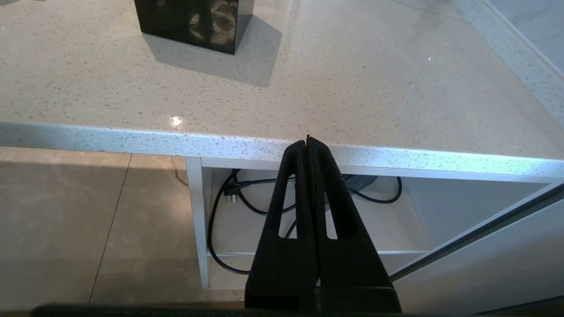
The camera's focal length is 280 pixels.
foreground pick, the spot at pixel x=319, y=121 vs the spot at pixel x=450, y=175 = spot at pixel x=319, y=121
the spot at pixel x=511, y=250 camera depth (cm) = 54.1
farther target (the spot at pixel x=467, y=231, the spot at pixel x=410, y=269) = spot at pixel x=410, y=269
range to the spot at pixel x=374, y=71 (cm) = 40.2
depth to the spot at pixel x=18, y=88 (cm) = 27.6
